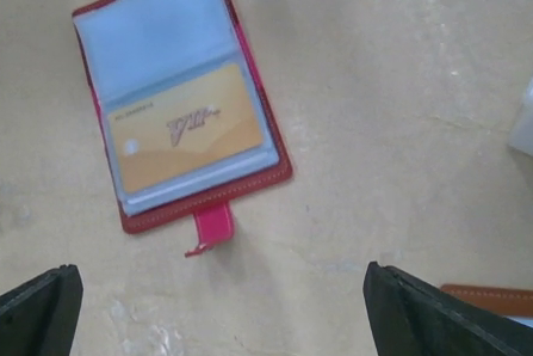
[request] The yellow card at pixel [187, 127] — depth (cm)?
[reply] Its depth is about 30.1 cm.
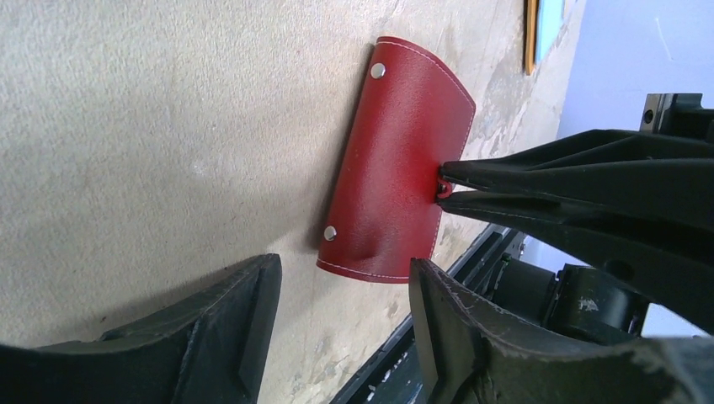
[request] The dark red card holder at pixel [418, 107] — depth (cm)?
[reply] Its depth is about 16.1 cm.
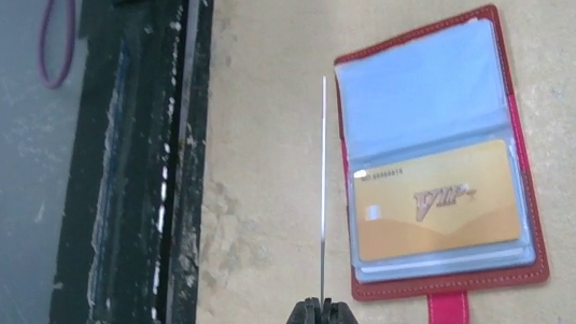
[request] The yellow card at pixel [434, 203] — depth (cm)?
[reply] Its depth is about 25.1 cm.
